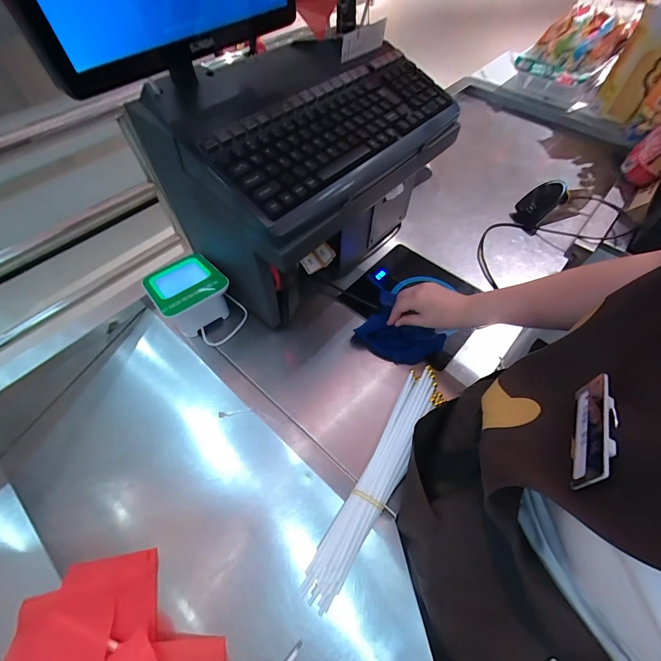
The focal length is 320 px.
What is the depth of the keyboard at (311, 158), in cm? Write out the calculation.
Endpoints: (191, 178), (443, 88)
True size ~ 35.0 cm
Apparent size = sqrt((443 - 191)**2 + (178 - 88)**2) = 268 px
Distance from the camera = focal length * true size / apparent size = 320 * 35.0 / 268 = 41.8 cm
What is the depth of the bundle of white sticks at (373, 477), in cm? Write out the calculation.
Endpoints: (433, 373), (310, 606)
True size ~ 34.1 cm
Apparent size = sqrt((433 - 310)**2 + (606 - 373)**2) = 263 px
Distance from the camera = focal length * true size / apparent size = 320 * 34.1 / 263 = 41.5 cm
